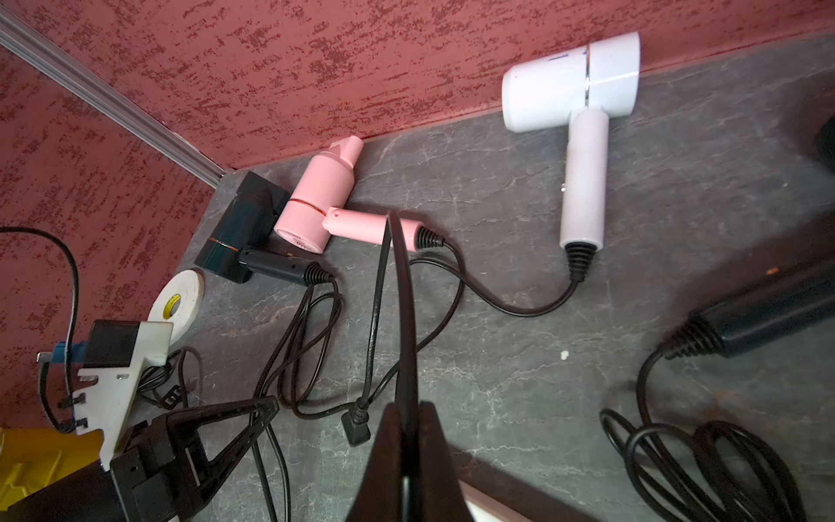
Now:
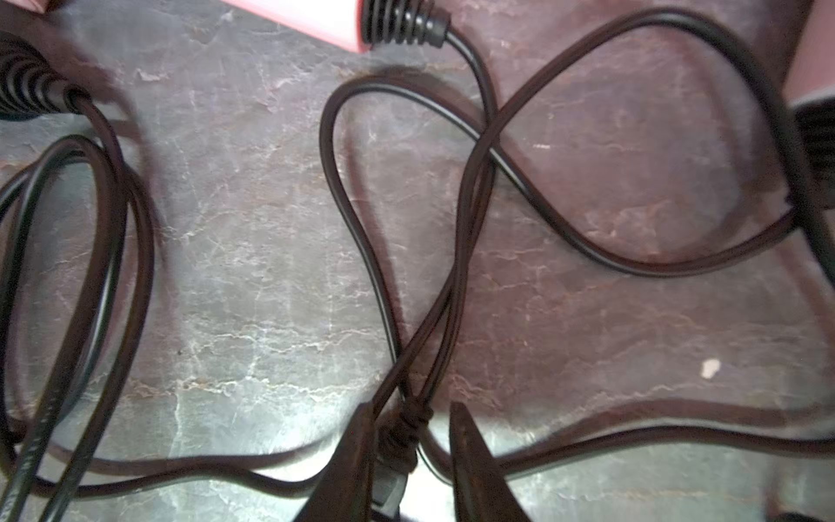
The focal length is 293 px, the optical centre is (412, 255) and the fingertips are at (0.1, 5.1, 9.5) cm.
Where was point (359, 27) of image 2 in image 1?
[414, 244]
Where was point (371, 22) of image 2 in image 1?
[418, 242]
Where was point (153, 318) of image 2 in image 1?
[342, 354]
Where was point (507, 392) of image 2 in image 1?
[477, 373]
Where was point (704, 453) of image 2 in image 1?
[568, 396]
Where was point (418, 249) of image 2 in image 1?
[439, 316]
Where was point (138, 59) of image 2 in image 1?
[347, 263]
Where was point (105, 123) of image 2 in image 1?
[337, 284]
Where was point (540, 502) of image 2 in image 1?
[496, 426]
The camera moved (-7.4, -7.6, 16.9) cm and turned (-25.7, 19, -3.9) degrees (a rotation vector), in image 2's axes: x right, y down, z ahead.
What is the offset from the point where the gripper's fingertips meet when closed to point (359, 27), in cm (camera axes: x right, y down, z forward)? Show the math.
Match in image 1: (414, 244)
Lens distortion: small, but non-square pixels can throw off triangulation
Depth by eye ≈ 10.1 cm
Right of the camera ≈ -1.8 cm
Down from the camera ≈ -7.3 cm
From the fingertips = (right, down, depth) - fingertips = (-1.8, -7.3, 10.1) - (0.1, 5.1, 9.5) = (-1.9, -12.4, 0.6) cm
Is that point where the fingertips would close? no
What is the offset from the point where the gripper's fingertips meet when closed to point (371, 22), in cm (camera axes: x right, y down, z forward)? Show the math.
Match in image 1: (418, 242)
Lens distortion: small, but non-square pixels can throw off triangulation
Depth by eye ≈ 10.2 cm
Right of the camera ≈ -1.4 cm
Down from the camera ≈ -7.6 cm
From the fingertips = (right, down, depth) - fingertips = (-1.4, -7.6, 10.2) - (0.1, 5.1, 9.5) = (-1.5, -12.7, 0.7) cm
Is that point where the fingertips would close? no
